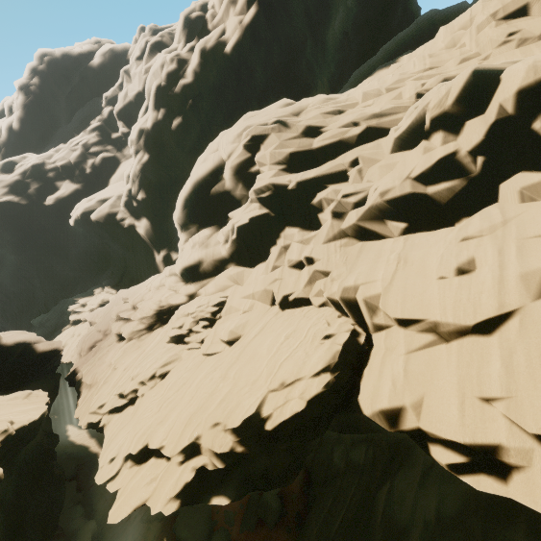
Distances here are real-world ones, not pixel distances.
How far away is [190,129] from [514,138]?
3601 centimetres

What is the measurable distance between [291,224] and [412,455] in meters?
12.5

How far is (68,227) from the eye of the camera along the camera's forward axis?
175 feet

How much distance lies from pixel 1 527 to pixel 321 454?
15.8 metres

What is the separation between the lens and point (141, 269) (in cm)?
4402

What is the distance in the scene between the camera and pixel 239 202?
22.1 m

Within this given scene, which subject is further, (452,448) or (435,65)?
(435,65)

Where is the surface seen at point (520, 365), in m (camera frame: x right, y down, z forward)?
(5.23, 2.00, 6.18)

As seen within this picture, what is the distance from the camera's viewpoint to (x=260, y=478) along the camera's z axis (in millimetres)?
10152

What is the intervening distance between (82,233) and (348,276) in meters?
50.6

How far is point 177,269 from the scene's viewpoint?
993 inches

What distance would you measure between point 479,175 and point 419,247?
3.41 meters

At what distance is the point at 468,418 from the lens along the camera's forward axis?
6.81 metres

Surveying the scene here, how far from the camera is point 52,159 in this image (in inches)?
2394

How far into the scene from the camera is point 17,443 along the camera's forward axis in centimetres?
1471

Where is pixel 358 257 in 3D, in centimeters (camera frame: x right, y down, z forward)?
(379, -55, 1300)

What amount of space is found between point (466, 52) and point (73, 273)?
59280 millimetres

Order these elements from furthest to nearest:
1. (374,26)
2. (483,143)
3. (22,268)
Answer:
(22,268), (374,26), (483,143)

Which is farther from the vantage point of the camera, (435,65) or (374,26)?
(374,26)

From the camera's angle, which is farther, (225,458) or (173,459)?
(173,459)

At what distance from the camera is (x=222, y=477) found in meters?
10.0

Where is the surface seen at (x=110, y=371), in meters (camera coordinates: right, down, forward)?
(-11.17, 7.09, 21.67)

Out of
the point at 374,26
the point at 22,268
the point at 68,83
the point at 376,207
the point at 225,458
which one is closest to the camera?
the point at 225,458
